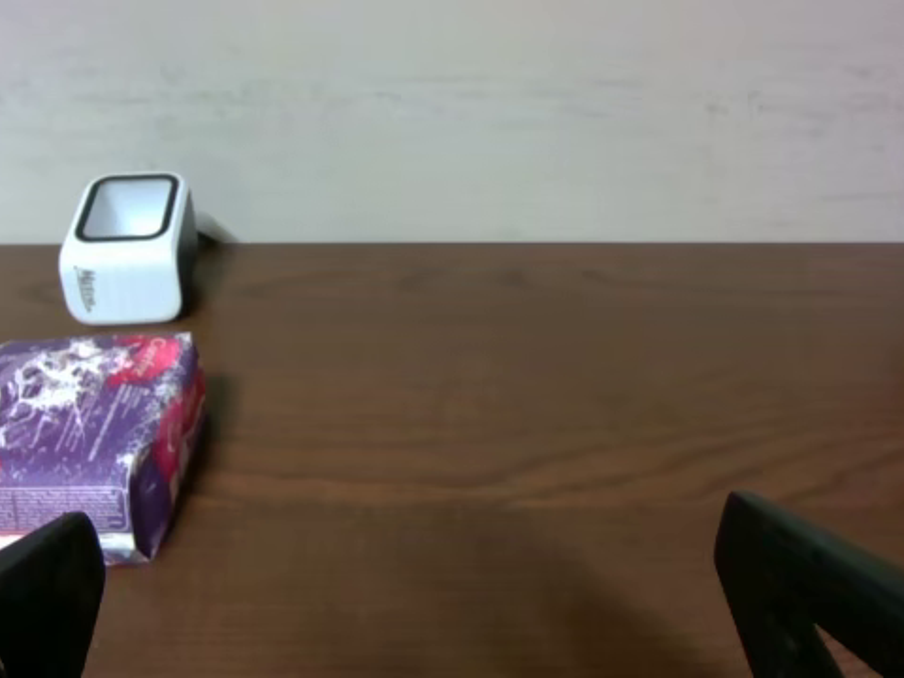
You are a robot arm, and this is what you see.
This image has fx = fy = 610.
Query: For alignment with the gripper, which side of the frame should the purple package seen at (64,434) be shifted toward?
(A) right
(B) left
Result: (A)
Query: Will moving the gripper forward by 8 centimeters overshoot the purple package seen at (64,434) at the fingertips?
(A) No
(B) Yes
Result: (A)
